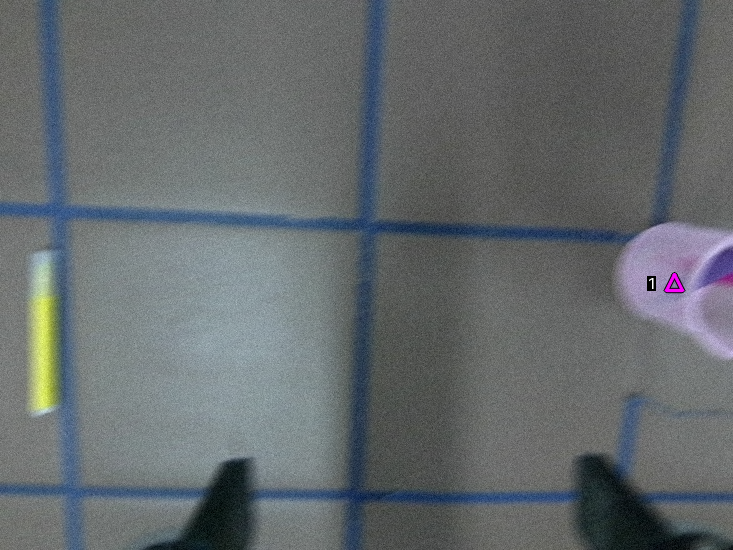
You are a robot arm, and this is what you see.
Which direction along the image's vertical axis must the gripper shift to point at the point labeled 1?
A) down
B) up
B) up
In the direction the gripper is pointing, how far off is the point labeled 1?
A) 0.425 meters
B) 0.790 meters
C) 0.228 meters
C) 0.228 meters
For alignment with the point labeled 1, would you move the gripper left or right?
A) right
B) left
A) right
